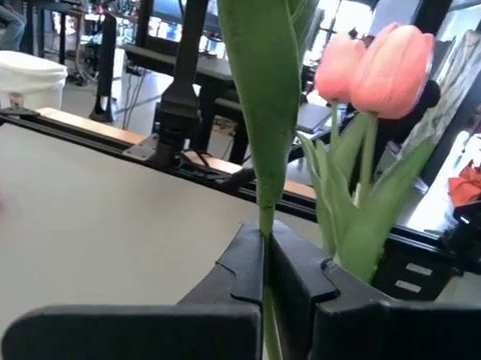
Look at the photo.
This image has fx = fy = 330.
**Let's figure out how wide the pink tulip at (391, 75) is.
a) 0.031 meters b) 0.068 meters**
a

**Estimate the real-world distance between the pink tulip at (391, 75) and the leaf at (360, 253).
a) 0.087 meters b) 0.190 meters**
a

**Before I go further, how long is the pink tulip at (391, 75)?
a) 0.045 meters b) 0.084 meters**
a

